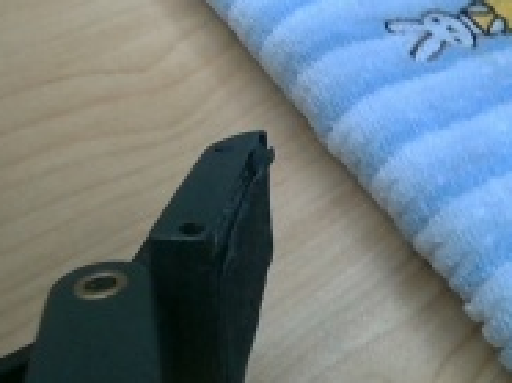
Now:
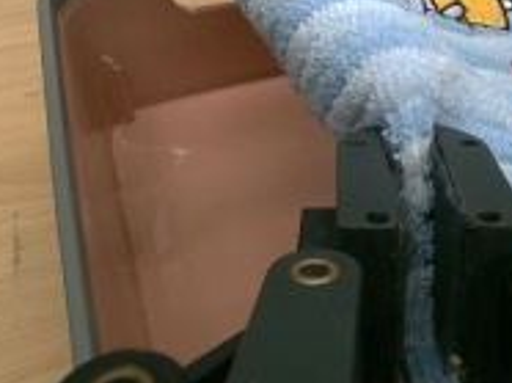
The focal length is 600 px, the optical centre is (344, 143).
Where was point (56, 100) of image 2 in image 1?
out of view
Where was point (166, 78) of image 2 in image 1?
out of view
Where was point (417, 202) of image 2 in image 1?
moved
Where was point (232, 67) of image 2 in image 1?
out of view
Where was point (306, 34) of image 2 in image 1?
moved
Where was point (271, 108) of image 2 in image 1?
out of view
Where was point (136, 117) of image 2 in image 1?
out of view
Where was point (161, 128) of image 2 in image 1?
out of view
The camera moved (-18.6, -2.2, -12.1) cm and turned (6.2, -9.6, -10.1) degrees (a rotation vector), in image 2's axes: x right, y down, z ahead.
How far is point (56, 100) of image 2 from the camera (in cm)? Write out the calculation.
Same point in image 1: out of view, so can't triangulate
Depth by eye ~ 19.5 cm
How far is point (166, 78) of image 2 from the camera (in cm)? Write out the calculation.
Same point in image 1: out of view, so can't triangulate
Depth by eye ~ 31.0 cm
